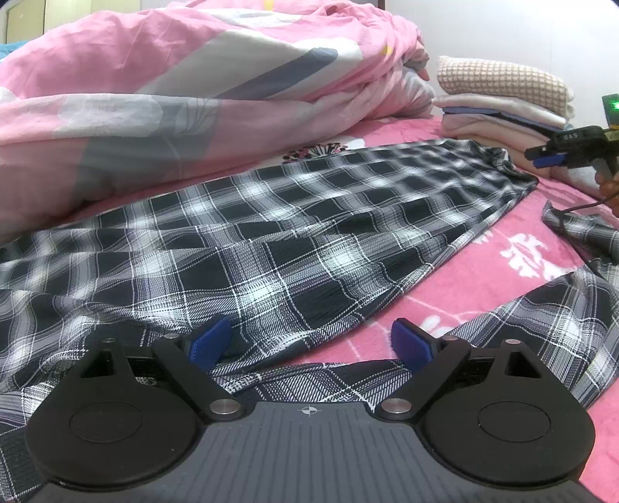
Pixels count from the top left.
What's the 3D distance pixel <366, 435> to pixel <180, 325>? Answer: It comes to 115 mm.
What's the 3D distance pixel <206, 101> to pixel <276, 371>? Answer: It comes to 276 mm.
What's the 3D distance pixel <317, 385> to pixel <447, 96>? Answer: It comes to 615 mm.
